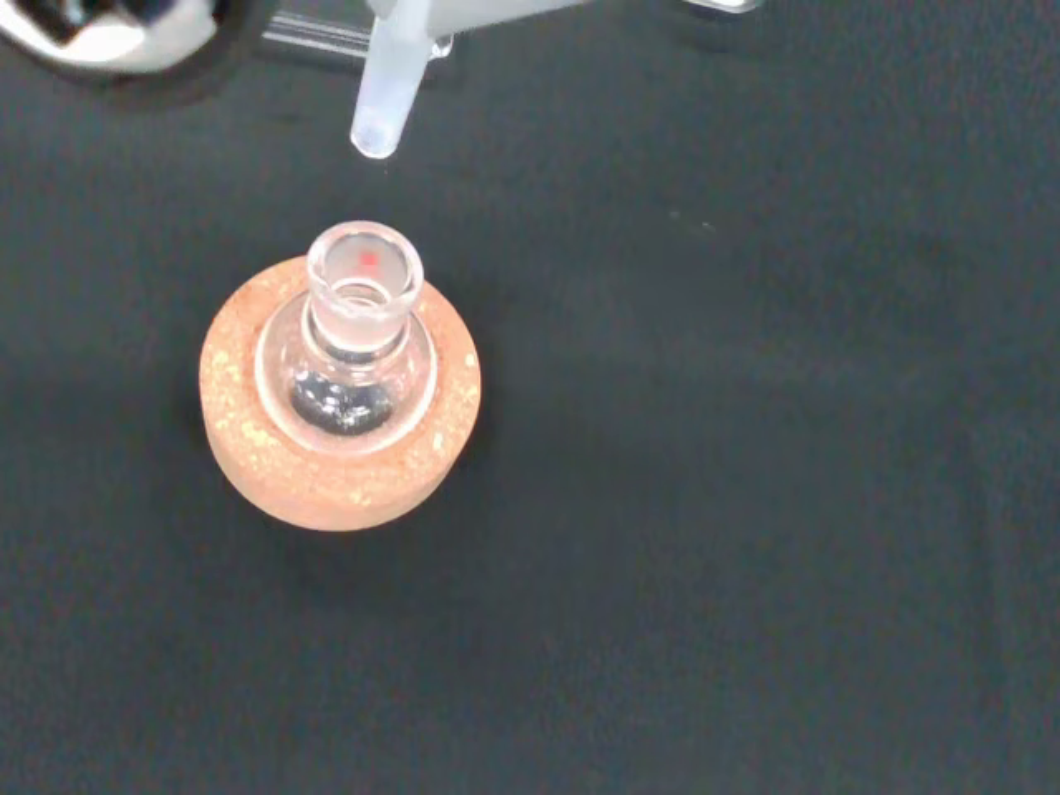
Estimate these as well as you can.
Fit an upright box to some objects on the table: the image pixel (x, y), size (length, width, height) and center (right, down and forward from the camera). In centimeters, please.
1. clear glass tube: [346, 365], [4.8, 3.6, 8.8], [-4.9, -0.7, 27.2] cm

